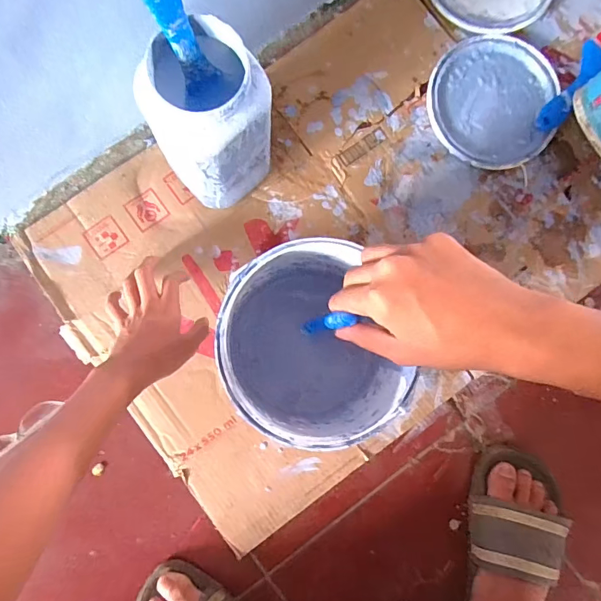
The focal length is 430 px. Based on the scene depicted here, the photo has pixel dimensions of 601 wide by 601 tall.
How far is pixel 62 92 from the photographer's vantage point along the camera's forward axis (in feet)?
1.40

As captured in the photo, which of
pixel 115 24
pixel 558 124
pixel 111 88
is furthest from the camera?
pixel 558 124

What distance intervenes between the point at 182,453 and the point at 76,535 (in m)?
0.16

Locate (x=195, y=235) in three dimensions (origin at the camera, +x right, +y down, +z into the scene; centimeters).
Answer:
(-13.5, -8.4, 55.3)

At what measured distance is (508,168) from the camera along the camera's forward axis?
0.58m

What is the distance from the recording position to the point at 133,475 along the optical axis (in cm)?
51.7

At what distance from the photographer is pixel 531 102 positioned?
0.60 meters

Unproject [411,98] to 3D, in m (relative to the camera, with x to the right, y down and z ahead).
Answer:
(0.149, -0.271, 0.595)

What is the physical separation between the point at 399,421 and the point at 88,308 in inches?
16.42

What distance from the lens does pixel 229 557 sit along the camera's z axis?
51.6 cm

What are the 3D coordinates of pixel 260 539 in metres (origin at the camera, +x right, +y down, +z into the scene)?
(-0.050, 0.299, 0.519)

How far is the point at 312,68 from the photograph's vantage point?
0.59 metres

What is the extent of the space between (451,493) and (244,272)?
414 mm

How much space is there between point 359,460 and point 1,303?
1.616 feet

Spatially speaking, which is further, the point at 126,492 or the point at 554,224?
the point at 554,224

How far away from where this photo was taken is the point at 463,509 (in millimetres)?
551

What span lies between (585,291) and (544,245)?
0.269ft

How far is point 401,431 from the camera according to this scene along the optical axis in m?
0.55

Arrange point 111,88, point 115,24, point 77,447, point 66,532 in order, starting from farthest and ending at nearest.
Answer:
point 66,532 → point 111,88 → point 115,24 → point 77,447

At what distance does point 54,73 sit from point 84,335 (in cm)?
28.3

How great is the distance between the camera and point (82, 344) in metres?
0.52

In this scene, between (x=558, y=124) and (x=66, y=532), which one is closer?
(x=66, y=532)

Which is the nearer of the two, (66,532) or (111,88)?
(111,88)
